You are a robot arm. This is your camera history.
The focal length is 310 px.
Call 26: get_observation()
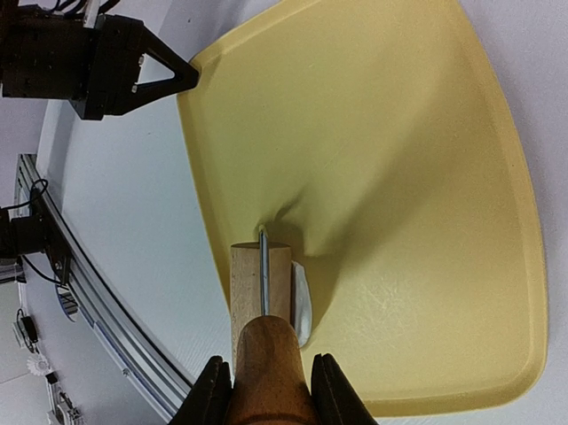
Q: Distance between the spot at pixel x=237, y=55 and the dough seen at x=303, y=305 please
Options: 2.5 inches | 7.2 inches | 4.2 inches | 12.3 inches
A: 7.2 inches
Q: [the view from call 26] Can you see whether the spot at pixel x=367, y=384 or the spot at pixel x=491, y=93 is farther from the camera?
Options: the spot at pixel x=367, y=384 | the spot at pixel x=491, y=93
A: the spot at pixel x=367, y=384
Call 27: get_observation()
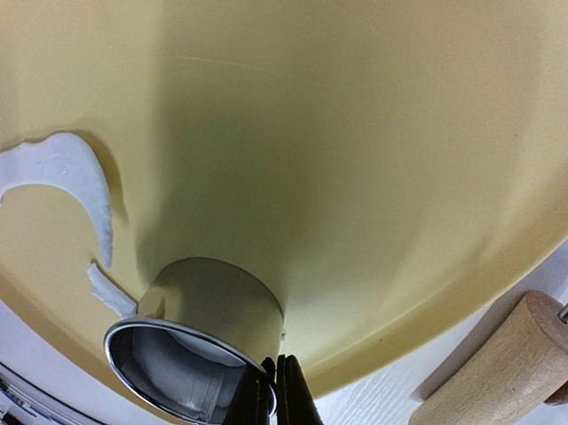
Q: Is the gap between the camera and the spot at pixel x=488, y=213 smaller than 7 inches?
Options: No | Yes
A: Yes
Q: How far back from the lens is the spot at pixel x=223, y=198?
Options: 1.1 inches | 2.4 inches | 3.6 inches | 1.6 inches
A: 3.6 inches
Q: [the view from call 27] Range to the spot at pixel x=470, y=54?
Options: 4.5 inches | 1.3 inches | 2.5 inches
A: 2.5 inches
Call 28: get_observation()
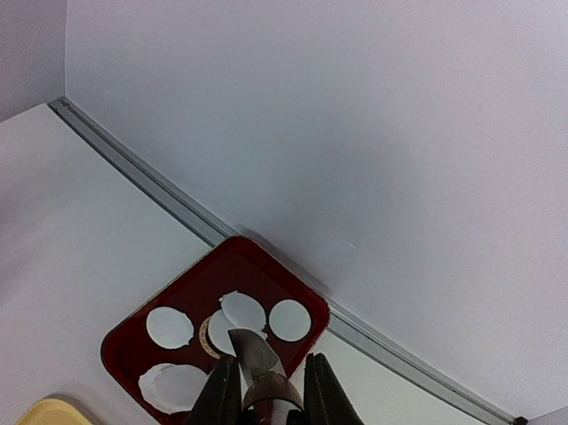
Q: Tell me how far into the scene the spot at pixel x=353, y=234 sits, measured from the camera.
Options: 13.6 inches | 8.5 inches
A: 13.6 inches
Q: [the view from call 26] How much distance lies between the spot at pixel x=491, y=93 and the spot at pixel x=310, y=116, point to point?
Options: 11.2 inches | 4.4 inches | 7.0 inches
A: 4.4 inches
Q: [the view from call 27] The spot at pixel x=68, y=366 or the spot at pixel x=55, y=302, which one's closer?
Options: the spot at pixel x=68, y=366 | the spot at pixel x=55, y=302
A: the spot at pixel x=55, y=302
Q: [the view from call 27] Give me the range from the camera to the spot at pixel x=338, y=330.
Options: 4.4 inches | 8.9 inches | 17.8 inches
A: 4.4 inches
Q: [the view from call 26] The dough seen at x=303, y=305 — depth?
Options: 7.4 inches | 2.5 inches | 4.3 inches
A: 7.4 inches
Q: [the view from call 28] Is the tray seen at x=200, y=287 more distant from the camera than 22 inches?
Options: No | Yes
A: No
